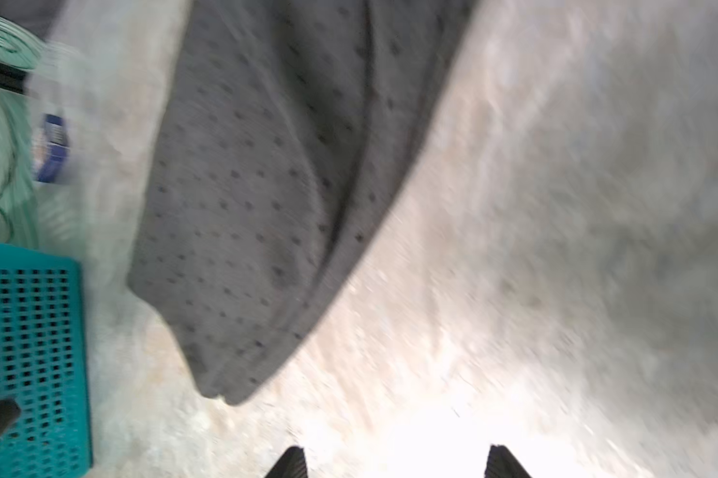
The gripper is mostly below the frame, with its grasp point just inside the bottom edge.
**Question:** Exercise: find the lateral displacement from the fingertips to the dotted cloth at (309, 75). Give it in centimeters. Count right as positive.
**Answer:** -4.7

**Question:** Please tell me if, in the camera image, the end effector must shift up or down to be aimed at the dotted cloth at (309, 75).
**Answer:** up

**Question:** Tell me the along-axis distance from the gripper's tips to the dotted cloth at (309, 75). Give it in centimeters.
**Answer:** 16.3

